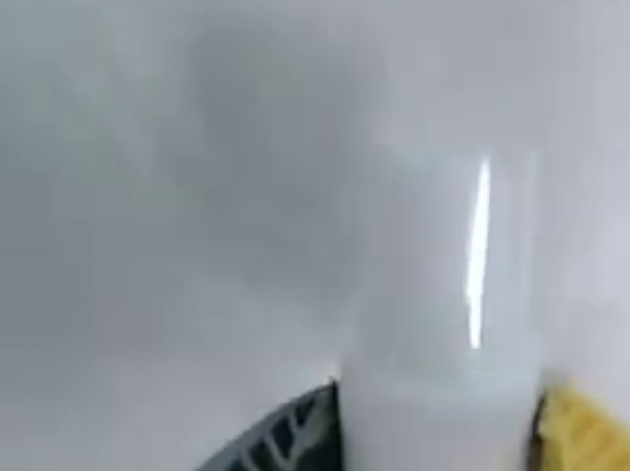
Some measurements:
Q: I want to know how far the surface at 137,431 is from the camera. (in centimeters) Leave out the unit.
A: 15
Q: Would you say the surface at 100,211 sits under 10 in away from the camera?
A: Yes
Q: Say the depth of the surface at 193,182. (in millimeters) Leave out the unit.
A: 140
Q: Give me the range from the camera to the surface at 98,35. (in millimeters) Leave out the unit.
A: 137
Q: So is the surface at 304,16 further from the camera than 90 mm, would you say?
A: Yes
